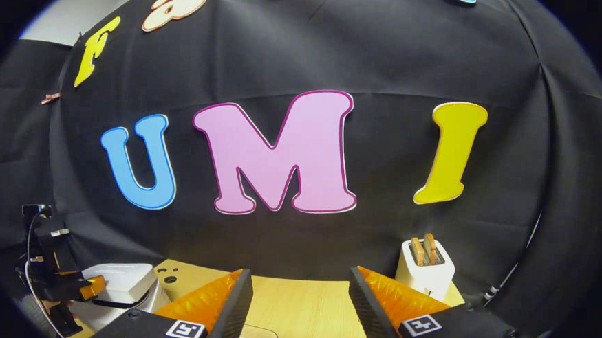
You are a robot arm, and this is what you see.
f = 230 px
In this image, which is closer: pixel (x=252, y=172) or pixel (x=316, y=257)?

When pixel (x=252, y=172) and pixel (x=316, y=257) are compared by distance to the camera, the closer is pixel (x=252, y=172).

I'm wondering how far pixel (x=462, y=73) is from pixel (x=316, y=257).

The real-world distance between pixel (x=316, y=257) and pixel (x=462, y=73) is approximately 686 millimetres.

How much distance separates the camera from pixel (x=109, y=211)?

The camera's distance to pixel (x=109, y=211) comes out to 542 millimetres.

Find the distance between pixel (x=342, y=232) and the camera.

The estimated depth of pixel (x=342, y=232) from the camera is 555 millimetres.

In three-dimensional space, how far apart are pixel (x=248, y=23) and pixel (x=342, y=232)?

In the real scene, pixel (x=248, y=23) and pixel (x=342, y=232) are separated by 651 millimetres, point to point.

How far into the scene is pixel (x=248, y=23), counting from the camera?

Looking through the camera, pixel (x=248, y=23) is about 404 millimetres away.

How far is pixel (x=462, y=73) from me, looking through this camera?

Seen from the camera, pixel (x=462, y=73) lies at a depth of 355 millimetres.

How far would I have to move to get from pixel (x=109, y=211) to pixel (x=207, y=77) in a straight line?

Pixel (x=109, y=211) and pixel (x=207, y=77) are 625 millimetres apart.

